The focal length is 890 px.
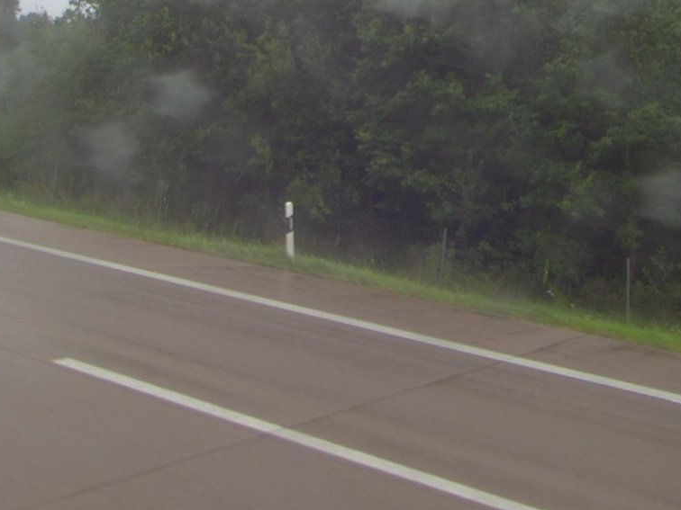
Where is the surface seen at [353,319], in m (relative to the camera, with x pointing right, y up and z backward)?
(0.12, -0.65, -9.47)

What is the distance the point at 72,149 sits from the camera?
115 ft

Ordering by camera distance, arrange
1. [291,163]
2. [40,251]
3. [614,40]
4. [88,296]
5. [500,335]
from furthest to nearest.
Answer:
[291,163]
[614,40]
[40,251]
[500,335]
[88,296]

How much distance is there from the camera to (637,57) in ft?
77.5

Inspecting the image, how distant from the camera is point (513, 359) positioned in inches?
333

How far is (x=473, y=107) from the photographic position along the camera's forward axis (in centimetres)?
2536

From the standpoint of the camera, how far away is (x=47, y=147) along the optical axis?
1430 inches

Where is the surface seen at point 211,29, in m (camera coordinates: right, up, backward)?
(-4.58, 7.67, -30.74)

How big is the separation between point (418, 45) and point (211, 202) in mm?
12400

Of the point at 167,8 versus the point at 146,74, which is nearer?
the point at 167,8

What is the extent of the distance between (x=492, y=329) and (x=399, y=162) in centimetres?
1651

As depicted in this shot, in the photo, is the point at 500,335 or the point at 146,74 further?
the point at 146,74

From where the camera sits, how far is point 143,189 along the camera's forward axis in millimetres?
35447

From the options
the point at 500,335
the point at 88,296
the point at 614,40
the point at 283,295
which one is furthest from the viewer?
the point at 614,40

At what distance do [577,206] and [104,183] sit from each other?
19810mm

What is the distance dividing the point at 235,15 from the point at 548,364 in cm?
2601

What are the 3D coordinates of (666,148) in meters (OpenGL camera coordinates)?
(9.80, 3.09, -26.84)

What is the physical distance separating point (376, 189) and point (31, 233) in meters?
18.3

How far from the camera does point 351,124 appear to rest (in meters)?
28.7

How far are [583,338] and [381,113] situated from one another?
18.6 m

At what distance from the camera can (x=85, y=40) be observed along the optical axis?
35.0 m

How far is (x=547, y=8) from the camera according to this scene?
87.2 ft

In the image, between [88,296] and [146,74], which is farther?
[146,74]
